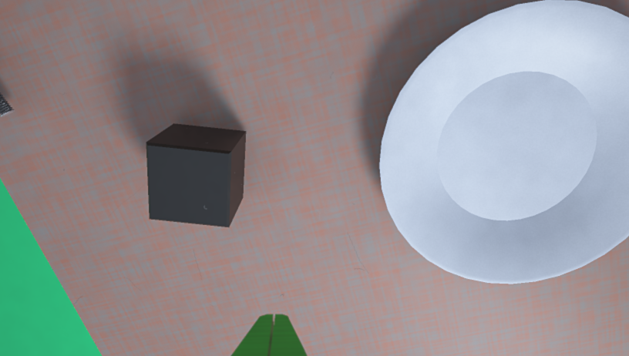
depth at the plate seen at (519,143) - 23.7cm
Euclidean distance the surface at (18,184) to the plate seen at (519,143) - 30.1cm
the block seen at (196,174) depth estimate - 20.8cm
range to the surface at (187,278) - 28.0cm
the surface at (280,25) distance to camera - 22.2cm
lens-to-surface at (462,324) distance - 28.7cm
the surface at (304,132) depth (from camera) - 24.2cm
